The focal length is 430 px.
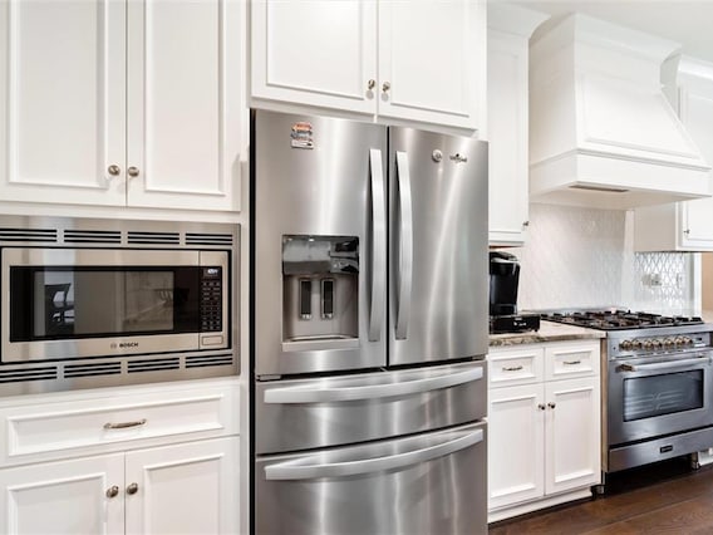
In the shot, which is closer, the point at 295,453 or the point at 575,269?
the point at 295,453

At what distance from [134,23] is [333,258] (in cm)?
100

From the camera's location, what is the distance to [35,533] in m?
1.34

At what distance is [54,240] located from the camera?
1368mm

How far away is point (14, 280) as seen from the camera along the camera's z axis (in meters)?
1.34

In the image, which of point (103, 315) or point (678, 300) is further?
point (678, 300)

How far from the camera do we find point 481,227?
1.76 meters

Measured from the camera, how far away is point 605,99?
8.52ft

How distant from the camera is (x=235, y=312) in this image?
154 cm

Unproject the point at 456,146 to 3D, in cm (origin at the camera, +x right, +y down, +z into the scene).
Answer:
(39, -48, 170)

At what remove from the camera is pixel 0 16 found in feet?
4.32

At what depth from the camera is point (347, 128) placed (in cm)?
154

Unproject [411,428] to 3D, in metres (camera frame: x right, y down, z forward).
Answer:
(0.21, 0.61, 1.63)

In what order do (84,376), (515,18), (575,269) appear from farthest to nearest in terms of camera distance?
(575,269) > (515,18) > (84,376)

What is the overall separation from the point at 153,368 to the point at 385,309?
31.8 inches

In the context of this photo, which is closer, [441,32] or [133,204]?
[133,204]

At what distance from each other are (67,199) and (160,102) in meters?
0.42

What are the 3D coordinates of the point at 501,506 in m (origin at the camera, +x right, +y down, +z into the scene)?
(0.72, 1.18, 2.13)

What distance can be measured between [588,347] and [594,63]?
5.64 ft

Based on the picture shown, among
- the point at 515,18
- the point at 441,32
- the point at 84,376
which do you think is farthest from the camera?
the point at 515,18

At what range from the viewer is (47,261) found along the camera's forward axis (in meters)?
1.36

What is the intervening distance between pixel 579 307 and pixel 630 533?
1463 millimetres

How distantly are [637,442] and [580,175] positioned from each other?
154cm
